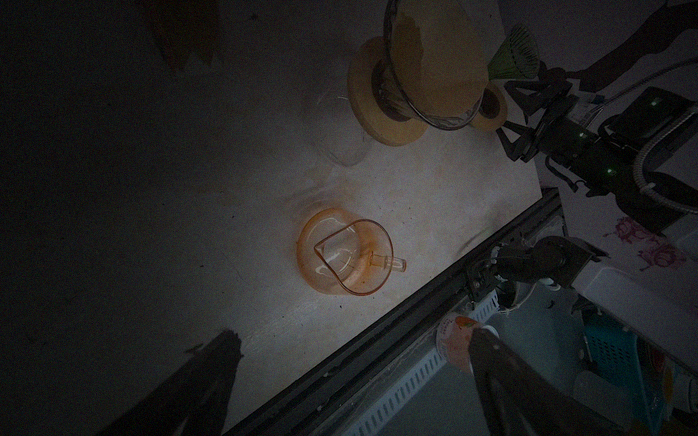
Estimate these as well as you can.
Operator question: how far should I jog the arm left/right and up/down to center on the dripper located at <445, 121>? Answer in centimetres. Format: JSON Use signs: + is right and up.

{"right_cm": 7.5, "up_cm": 5.9}

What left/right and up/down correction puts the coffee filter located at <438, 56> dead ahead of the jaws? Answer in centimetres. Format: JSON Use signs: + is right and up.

{"right_cm": 8.1, "up_cm": 10.3}

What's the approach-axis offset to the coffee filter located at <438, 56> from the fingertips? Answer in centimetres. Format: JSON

{"estimate_cm": 19.5}

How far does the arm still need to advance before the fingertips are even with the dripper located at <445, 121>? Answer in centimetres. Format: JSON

{"estimate_cm": 13.7}

